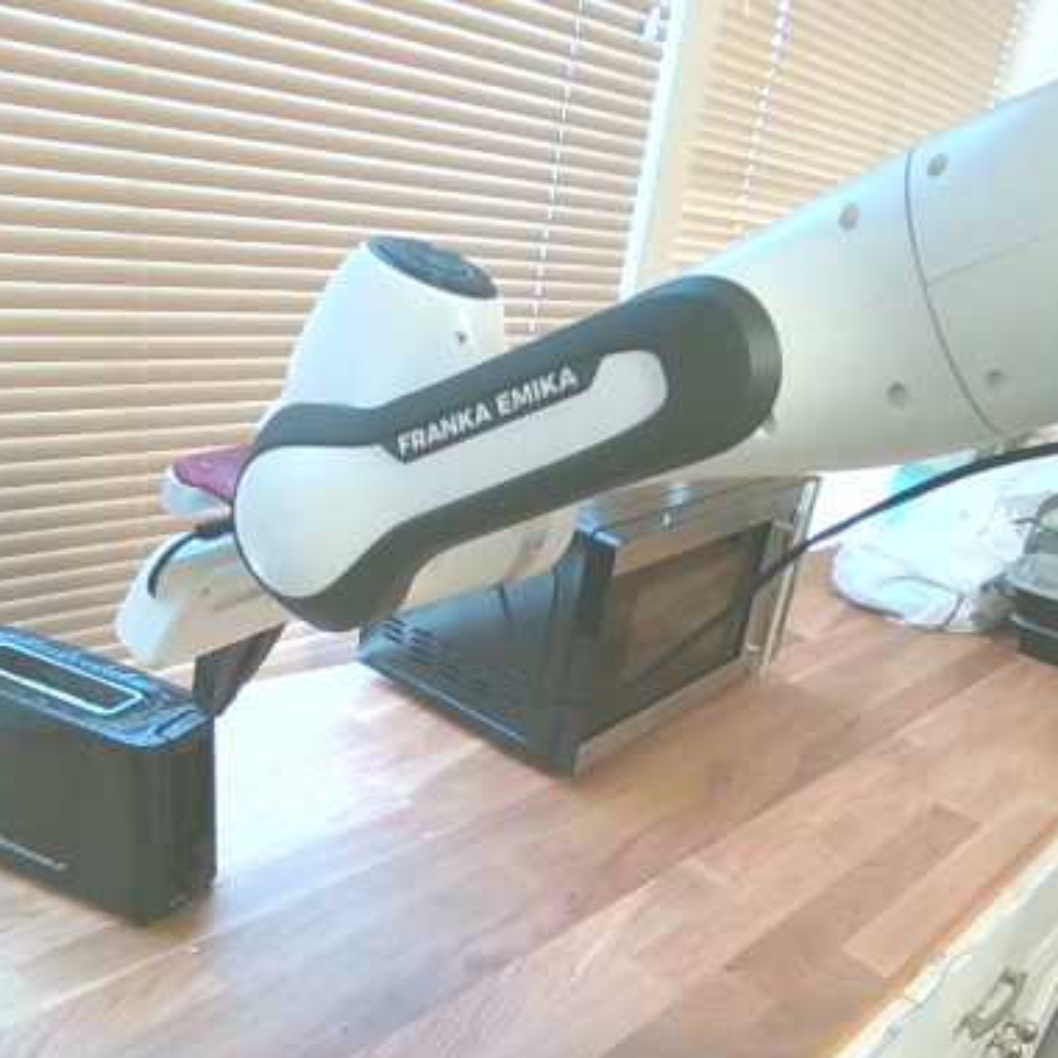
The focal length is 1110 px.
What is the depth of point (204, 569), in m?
0.578
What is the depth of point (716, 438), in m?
0.385
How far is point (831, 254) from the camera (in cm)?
37.3
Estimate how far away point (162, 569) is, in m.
0.567
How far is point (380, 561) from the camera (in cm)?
45.2
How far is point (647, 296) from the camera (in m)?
0.384
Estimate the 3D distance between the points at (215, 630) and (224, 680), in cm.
8.5
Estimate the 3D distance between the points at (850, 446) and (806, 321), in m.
0.049
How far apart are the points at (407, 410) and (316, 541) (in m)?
0.067
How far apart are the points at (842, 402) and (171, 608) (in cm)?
36.4
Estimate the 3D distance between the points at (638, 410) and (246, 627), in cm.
34.4
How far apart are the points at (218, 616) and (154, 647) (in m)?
0.040
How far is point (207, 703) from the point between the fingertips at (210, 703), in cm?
1.5
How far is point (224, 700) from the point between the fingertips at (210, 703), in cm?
2.0
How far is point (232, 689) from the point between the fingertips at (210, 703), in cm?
2.7
